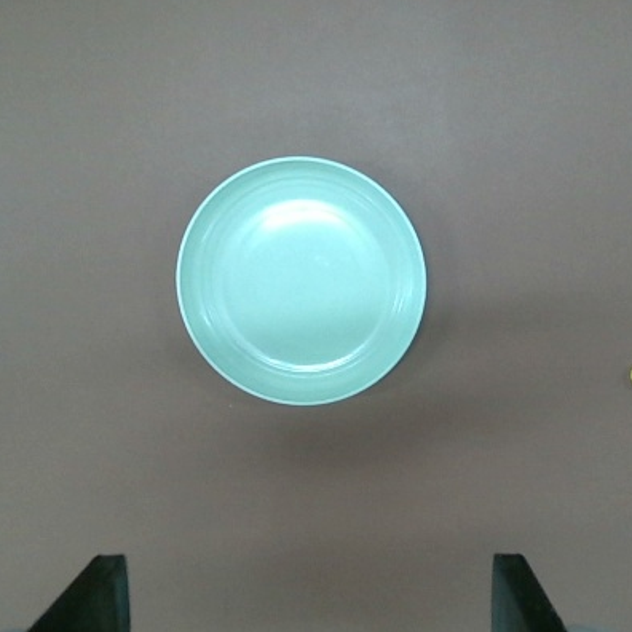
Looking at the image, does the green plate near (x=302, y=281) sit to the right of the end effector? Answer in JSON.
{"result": false}

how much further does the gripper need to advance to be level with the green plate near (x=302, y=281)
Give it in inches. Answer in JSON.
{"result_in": 13.8}

